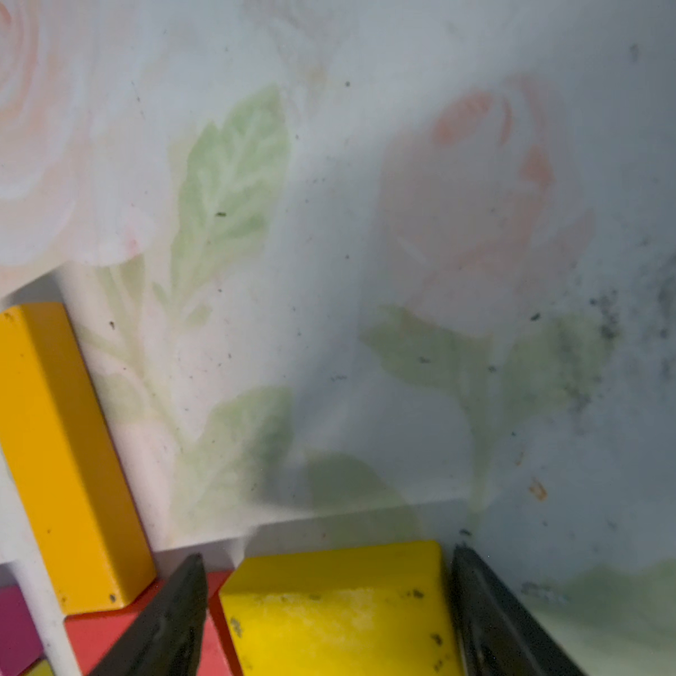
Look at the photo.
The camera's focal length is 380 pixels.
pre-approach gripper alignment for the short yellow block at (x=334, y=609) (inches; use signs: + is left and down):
0.0, 0.2
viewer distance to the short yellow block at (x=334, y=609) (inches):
3.6
